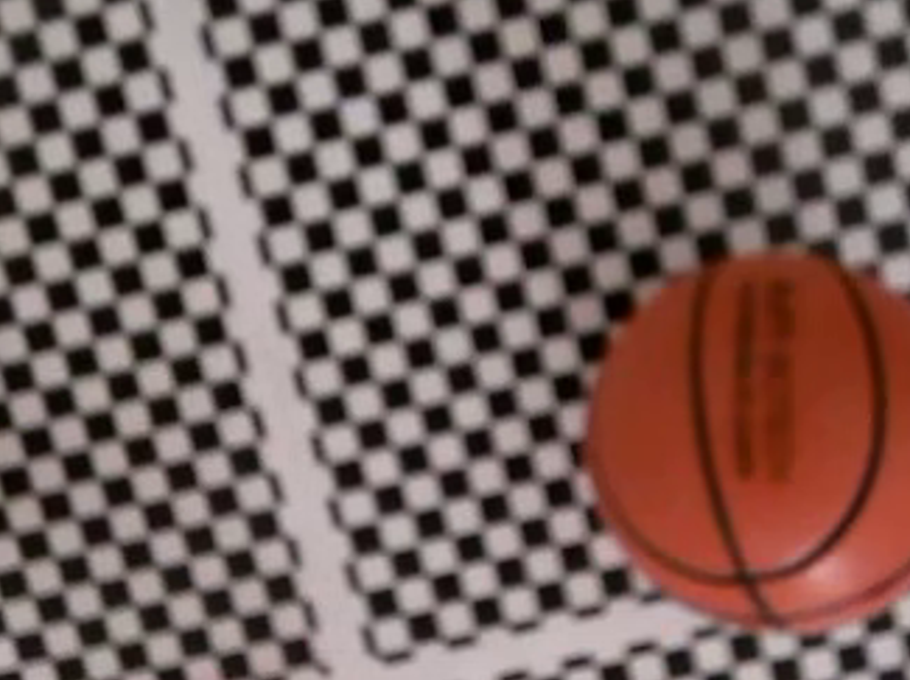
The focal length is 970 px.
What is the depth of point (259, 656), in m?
0.197
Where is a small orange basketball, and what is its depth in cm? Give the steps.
Location: (782, 423)
Edges: (700, 608), (866, 277)
Size in the image = √((866 − 700)² + (608 − 277)²) = 370 px
Actual size ≈ 5.6 cm
Distance from the camera = focal length × actual size ÷ size in the image = 970 × 5.6 ÷ 370 = 14.7 cm
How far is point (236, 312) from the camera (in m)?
0.182
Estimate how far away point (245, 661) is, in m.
0.197
